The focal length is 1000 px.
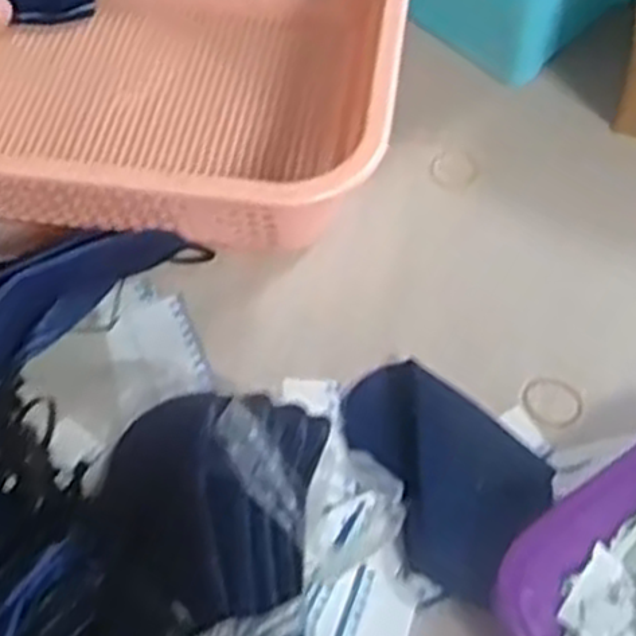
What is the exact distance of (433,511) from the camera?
563mm

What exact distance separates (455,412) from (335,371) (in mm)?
84

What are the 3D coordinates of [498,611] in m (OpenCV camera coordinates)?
(0.094, 0.152, 0.543)

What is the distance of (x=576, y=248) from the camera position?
2.163 feet

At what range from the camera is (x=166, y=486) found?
52.5 cm

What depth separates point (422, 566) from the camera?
22.00 inches

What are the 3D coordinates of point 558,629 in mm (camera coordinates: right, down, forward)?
(124, 159, 535)

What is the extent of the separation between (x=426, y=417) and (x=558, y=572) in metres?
0.106

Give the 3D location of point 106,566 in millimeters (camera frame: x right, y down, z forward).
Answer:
(-105, 122, 507)

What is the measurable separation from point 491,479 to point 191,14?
1.405 feet

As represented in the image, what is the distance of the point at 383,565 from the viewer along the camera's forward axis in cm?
55.8

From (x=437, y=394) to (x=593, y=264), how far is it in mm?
155

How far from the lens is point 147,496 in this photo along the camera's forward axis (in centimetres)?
52.5

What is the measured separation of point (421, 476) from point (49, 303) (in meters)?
0.253

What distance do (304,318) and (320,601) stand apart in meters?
0.176

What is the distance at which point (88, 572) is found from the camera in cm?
49.9

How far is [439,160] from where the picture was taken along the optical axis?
69.1 cm

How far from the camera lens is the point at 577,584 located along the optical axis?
54.6 cm
